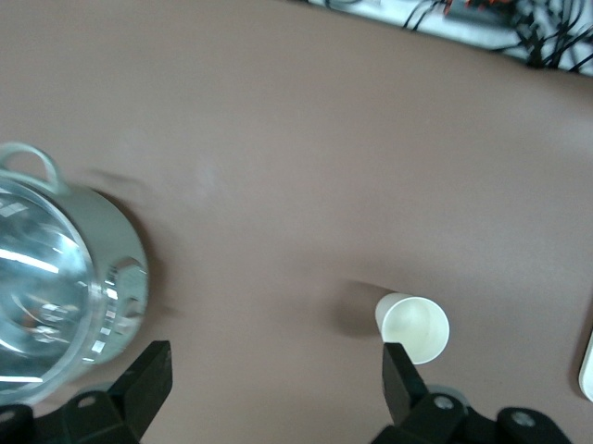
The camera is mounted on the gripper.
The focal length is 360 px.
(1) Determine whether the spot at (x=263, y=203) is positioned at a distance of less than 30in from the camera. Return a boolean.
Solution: true
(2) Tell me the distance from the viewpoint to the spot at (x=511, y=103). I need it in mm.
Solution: 489mm
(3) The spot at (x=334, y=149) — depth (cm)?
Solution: 48.7cm
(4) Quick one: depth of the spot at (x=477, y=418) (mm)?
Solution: 105mm
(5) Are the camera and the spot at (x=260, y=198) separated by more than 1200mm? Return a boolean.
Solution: false
